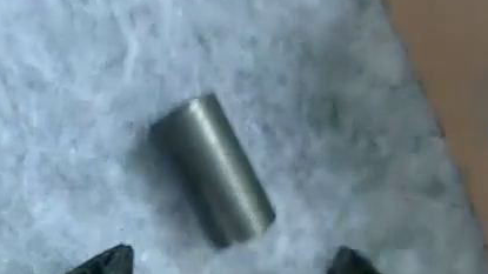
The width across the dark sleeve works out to 1.7 cm.
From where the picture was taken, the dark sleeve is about 12.0 cm away.
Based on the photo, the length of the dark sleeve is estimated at 3.5 cm.
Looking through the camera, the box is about 10.8 cm away.
